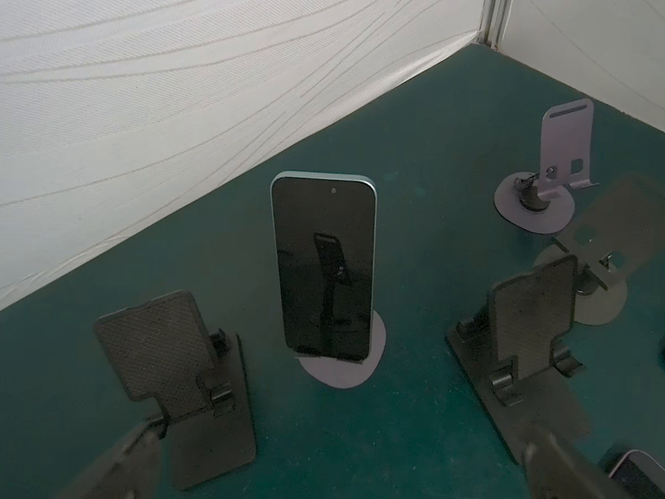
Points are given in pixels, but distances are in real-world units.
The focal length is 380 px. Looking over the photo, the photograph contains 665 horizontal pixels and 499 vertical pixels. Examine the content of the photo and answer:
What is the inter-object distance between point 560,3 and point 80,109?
64.4 cm

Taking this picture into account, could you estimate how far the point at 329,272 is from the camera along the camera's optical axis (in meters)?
0.268

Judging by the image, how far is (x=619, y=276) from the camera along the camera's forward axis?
30.5 cm

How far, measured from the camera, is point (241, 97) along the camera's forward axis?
0.456 meters

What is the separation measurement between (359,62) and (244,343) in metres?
0.392

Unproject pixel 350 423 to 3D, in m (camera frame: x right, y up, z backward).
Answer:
(0.015, -0.139, -0.330)

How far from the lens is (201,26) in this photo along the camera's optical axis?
381 mm

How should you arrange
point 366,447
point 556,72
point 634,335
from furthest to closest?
point 556,72
point 634,335
point 366,447

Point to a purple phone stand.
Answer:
[342, 372]

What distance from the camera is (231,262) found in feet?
1.423

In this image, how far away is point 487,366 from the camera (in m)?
0.333

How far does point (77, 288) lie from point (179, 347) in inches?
9.59

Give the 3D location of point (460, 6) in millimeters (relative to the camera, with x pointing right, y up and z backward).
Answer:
(204, 362, -578)

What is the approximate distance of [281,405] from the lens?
344 millimetres

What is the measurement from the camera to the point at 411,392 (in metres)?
0.337

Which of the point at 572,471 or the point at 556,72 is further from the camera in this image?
the point at 556,72

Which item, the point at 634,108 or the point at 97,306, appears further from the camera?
the point at 634,108

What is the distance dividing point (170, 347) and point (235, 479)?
0.123 m
